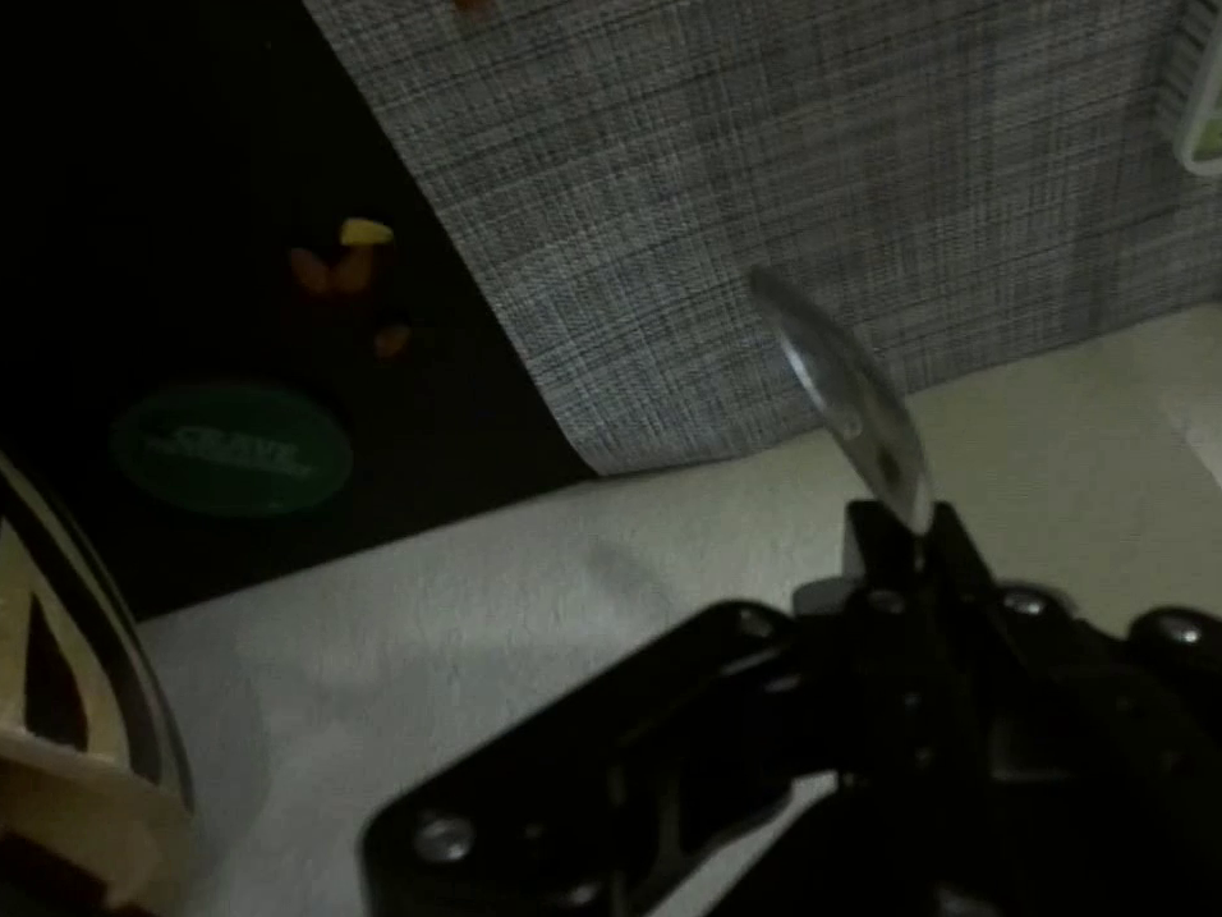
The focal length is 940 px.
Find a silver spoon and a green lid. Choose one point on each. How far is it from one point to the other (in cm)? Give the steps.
Silver spoon: at (850, 400), depth ≈ 16.4 cm
Green lid: at (232, 448), depth ≈ 39.3 cm
Gap in the image plane ≈ 22.8 cm
Depth gap = 39.3 - 16.4 = 22.9 cm
Total distance = √(gap in the image plane² + depth gap²) = √(22.8² + 22.9²) = 32.3 cm
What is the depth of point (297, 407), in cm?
38.0
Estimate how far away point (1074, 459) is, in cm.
41.6
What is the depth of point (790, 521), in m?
0.436
